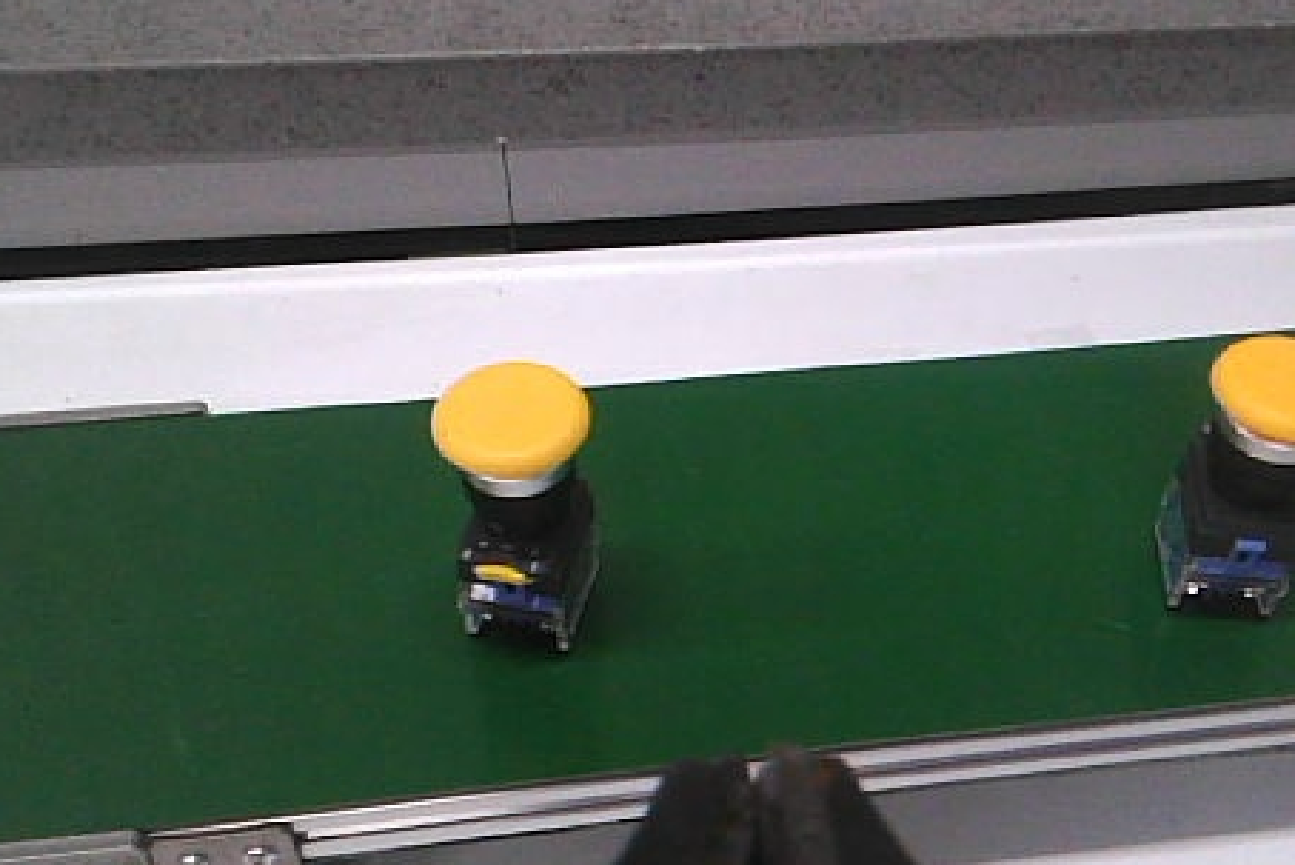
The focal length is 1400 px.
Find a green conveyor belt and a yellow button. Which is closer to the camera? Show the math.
Green conveyor belt: at (175, 620), depth ≈ 38.2 cm
Yellow button: at (512, 421), depth ≈ 33.5 cm
Comparison: 33.5 < 38.2
Closer to the camera: yellow button
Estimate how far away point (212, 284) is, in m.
0.582
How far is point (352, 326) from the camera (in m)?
0.568
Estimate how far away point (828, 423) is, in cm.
44.5
